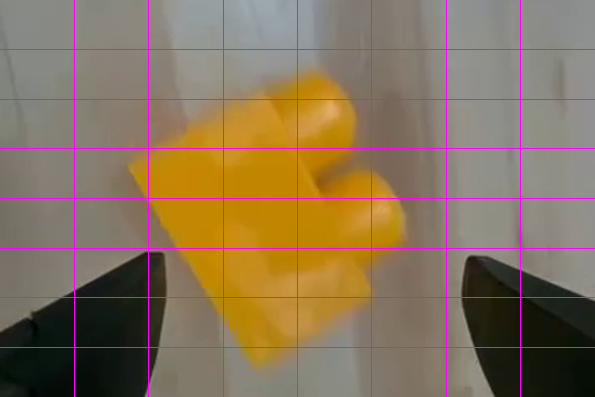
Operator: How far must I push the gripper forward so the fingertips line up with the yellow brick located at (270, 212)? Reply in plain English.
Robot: Roughly 2.8 centimeters ahead of the tips.
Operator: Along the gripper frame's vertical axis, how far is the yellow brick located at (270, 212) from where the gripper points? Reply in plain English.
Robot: Offset is 0.2 centimeters up.
